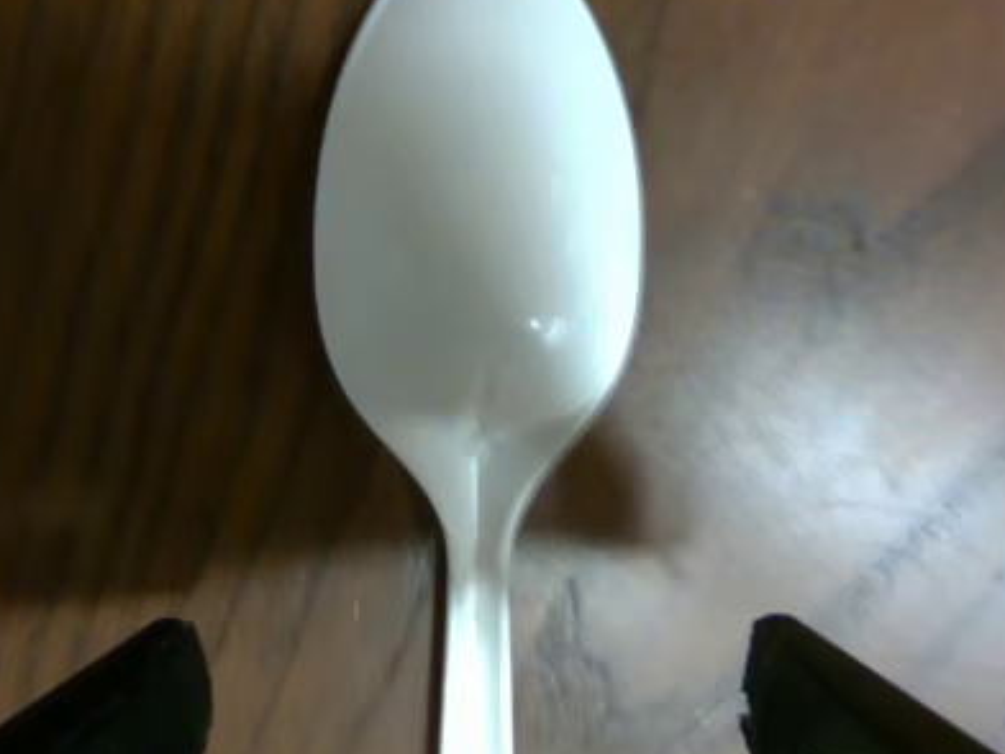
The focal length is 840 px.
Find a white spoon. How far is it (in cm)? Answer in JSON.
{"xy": [478, 188], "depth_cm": 9.5}
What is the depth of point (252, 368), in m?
0.102
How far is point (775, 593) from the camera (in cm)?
11.7
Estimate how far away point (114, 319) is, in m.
0.099
